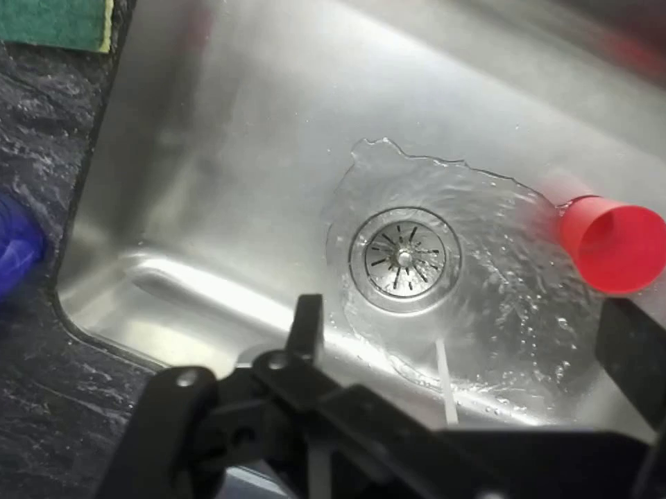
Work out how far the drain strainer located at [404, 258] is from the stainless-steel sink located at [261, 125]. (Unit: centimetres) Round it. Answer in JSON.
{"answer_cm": 19}
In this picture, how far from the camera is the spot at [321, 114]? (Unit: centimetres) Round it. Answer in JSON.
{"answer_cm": 47}
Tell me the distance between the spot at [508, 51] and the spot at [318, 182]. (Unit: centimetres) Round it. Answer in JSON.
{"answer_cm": 21}
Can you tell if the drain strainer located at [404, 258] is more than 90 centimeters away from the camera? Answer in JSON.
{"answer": false}
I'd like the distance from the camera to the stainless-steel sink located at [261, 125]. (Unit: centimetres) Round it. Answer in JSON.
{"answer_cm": 48}
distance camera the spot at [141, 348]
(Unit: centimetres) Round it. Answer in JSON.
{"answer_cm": 43}
